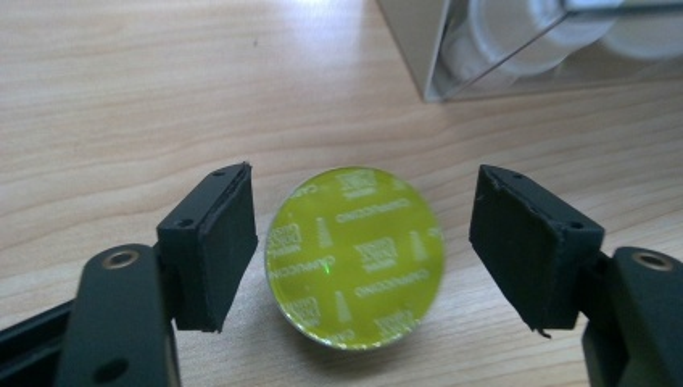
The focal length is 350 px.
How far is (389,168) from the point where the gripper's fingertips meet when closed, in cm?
5.9

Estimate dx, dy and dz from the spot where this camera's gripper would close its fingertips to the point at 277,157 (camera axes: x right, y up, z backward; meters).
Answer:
(-0.034, 0.012, -0.054)

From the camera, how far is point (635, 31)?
5.72 inches

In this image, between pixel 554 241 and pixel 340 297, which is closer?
pixel 554 241

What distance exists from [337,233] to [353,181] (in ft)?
0.05

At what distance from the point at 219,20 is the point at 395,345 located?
20.3 centimetres

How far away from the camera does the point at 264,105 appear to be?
0.18 m

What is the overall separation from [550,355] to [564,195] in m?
0.07

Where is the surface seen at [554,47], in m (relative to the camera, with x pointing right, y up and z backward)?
(0.083, 0.057, -0.136)

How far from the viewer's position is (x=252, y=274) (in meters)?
0.13

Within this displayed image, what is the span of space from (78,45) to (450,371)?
0.24 metres

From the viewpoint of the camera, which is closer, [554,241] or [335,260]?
[554,241]

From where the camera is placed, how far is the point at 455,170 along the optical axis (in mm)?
166

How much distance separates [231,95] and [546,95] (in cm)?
17.5

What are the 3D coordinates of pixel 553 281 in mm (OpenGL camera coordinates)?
(45, -18, -73)

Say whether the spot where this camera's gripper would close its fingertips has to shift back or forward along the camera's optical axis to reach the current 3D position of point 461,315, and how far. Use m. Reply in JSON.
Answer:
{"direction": "forward", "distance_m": 0.023}

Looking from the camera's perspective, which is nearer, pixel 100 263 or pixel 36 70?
pixel 100 263

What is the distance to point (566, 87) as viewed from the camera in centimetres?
20.1

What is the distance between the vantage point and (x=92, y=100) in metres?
0.17

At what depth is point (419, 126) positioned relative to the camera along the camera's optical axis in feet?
0.58

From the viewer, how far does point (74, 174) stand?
0.15 metres

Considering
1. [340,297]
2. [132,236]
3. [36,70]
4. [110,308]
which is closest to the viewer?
[110,308]

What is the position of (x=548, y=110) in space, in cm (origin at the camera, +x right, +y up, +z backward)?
(11.4, 4.6, -19.2)

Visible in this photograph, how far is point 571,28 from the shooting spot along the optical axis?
4.78 inches

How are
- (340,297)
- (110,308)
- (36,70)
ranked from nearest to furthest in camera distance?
1. (110,308)
2. (340,297)
3. (36,70)

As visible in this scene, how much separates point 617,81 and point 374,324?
0.695 ft

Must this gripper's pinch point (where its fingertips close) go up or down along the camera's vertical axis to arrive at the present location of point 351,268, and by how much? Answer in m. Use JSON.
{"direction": "down", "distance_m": 0.027}
